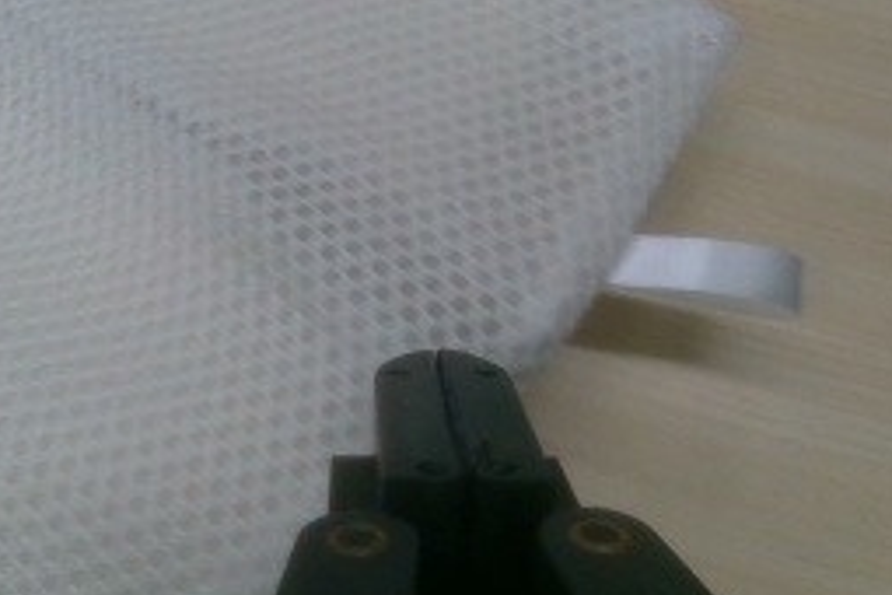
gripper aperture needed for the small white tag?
13 mm.
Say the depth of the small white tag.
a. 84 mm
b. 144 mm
b
